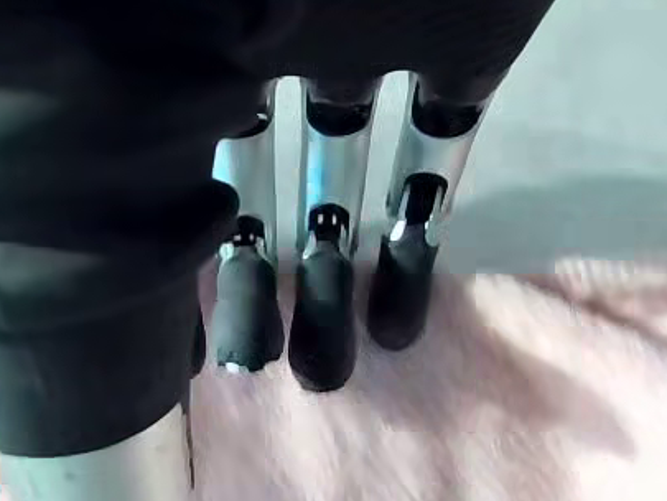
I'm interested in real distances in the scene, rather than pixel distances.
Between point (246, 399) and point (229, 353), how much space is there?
1.9 centimetres

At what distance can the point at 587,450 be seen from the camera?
0.507 feet

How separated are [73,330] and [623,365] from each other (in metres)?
0.162

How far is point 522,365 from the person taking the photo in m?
0.156

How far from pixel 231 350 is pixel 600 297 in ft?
0.370

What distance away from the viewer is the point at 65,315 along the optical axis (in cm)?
4.7

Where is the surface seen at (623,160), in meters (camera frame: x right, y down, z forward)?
(0.088, -0.026, 0.175)

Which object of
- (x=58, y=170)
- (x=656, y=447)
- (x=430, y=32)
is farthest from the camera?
(x=656, y=447)

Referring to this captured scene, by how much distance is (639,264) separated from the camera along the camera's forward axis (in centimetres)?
16.9

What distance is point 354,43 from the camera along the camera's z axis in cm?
7.0

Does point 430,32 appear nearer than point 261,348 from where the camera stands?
Yes

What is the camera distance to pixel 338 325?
13.3 cm

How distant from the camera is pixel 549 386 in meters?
0.156

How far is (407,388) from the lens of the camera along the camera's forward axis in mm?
148

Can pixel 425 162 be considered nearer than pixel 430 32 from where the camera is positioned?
No

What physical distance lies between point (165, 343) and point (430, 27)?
0.053 meters

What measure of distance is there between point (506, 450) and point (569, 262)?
0.060m

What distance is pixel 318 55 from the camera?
70mm

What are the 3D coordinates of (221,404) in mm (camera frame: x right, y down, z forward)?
(-32, 44, 137)

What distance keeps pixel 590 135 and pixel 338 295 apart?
3.82 inches

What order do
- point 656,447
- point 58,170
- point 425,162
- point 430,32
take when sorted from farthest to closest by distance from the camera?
point 656,447 → point 425,162 → point 430,32 → point 58,170

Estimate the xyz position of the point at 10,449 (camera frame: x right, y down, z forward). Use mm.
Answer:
(-40, 25, 54)

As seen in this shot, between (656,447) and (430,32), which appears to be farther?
(656,447)
